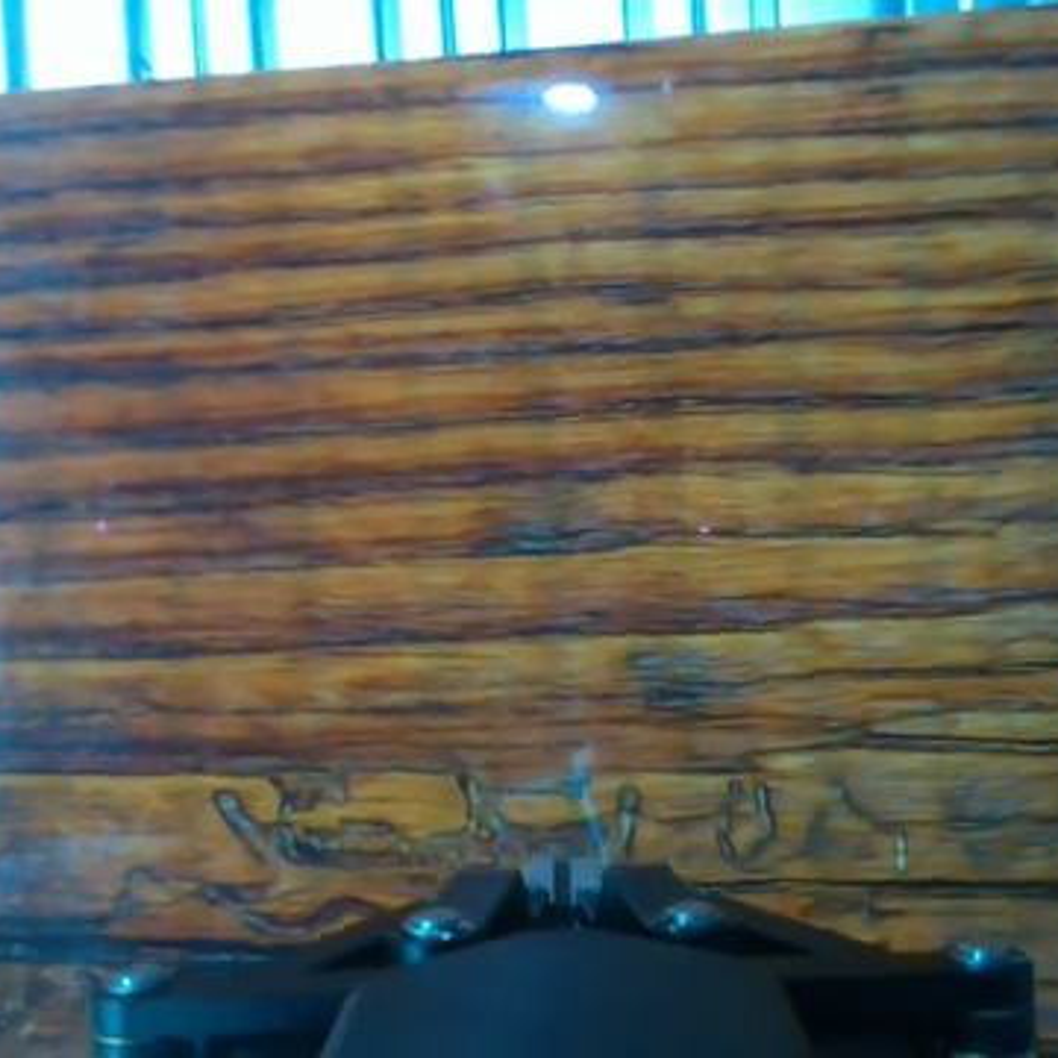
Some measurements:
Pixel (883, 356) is 0 mm above the work surface.
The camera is 418 mm above the work surface.
